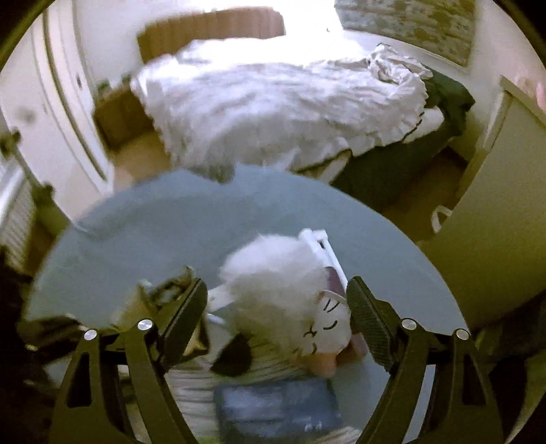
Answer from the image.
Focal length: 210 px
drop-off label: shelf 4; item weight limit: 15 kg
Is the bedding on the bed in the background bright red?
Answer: No, the bedding on the bed is white.
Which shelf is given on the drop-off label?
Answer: The drop-off label gives shelf 4.
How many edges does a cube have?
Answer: Twelve edges
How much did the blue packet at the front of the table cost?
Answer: I can't tell the price of the blue packet from the photo.
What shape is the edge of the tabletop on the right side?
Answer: The edge of the tabletop is curved and rounded.
Give me the direct distance from the spot located at (x=276, y=290) to the spot located at (x=328, y=328). Answer in m.
Answer: 0.04 metres
